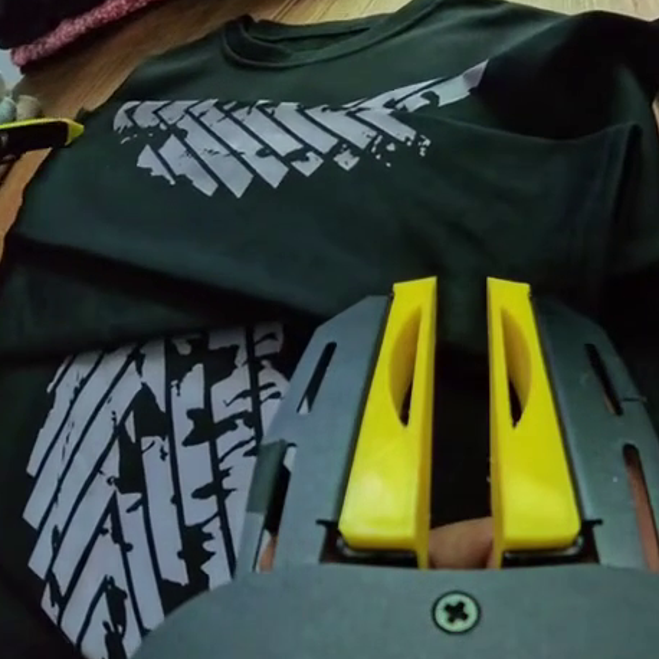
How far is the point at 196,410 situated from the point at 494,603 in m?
0.193

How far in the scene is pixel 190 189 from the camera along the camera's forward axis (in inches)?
10.54

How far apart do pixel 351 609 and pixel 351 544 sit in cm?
1.6

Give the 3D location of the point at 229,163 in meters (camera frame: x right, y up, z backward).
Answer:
(-0.073, 0.109, -0.264)

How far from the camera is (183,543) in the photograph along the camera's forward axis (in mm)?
189

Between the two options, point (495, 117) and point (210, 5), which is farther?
point (210, 5)

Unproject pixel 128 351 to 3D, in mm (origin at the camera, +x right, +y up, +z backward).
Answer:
(-128, -14, -249)

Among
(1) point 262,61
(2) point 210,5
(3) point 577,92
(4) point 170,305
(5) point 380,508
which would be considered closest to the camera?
(5) point 380,508

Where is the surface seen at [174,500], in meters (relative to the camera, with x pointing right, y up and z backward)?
(-0.085, -0.086, -0.200)

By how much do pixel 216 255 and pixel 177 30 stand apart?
0.486 m

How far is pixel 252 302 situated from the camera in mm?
211

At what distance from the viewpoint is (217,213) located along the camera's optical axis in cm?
24.6

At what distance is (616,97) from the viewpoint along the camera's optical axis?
159 millimetres

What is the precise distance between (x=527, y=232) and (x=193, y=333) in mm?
186

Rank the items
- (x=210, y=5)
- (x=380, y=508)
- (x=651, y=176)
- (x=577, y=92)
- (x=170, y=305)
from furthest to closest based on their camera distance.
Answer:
(x=210, y=5) → (x=170, y=305) → (x=577, y=92) → (x=651, y=176) → (x=380, y=508)

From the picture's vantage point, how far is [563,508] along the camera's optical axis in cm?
5.6

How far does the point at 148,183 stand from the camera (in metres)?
0.291

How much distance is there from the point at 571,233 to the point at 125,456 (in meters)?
0.264

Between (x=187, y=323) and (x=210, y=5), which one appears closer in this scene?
(x=187, y=323)

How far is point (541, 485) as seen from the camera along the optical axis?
60 mm

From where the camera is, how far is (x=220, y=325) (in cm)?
22.3

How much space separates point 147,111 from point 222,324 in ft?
0.889

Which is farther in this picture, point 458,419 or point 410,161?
point 410,161
